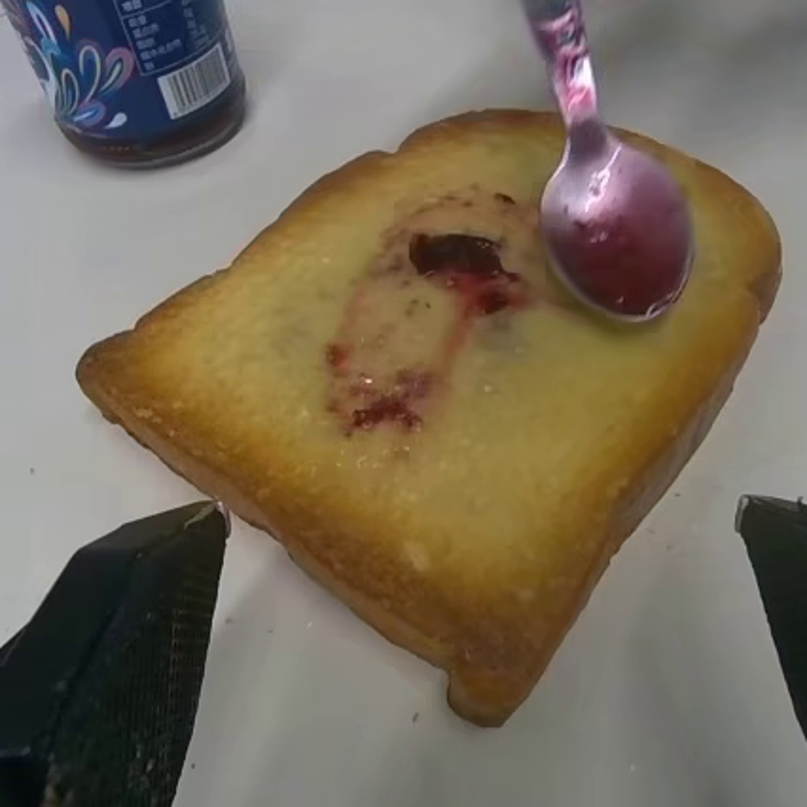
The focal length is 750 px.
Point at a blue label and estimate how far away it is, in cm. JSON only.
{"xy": [127, 67], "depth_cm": 19.2}
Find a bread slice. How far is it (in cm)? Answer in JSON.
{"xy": [451, 444], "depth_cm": 13.2}
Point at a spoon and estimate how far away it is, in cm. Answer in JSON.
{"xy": [616, 213], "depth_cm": 14.0}
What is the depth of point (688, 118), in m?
0.220
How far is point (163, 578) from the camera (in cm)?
7.9
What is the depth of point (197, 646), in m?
0.091
